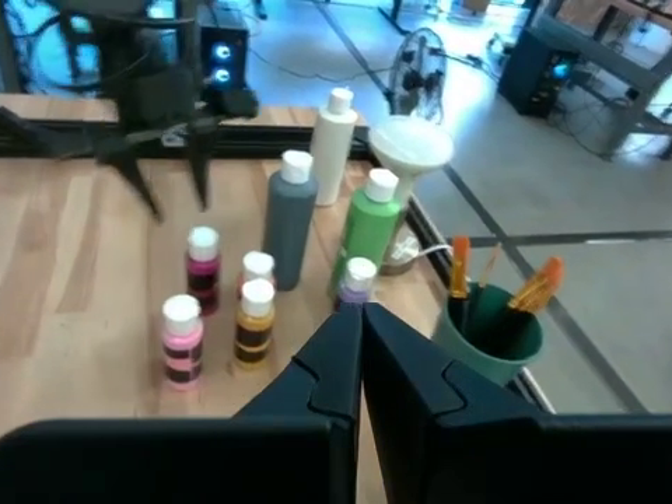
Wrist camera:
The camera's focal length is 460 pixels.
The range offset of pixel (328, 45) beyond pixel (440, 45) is 112cm.
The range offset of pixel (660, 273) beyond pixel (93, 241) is 164cm.
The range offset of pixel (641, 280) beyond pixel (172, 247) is 155cm.
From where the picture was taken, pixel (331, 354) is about 8cm away.
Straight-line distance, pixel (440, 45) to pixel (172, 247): 238cm.
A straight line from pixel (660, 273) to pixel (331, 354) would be 259cm long.
